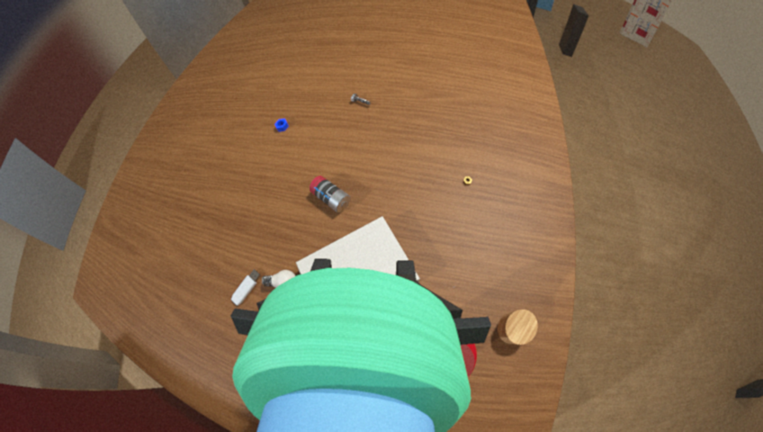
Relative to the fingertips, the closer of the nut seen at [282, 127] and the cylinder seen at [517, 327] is the cylinder.
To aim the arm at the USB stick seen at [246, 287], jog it 16.3 centimetres left and 13.0 centimetres down.
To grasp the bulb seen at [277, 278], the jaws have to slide left.
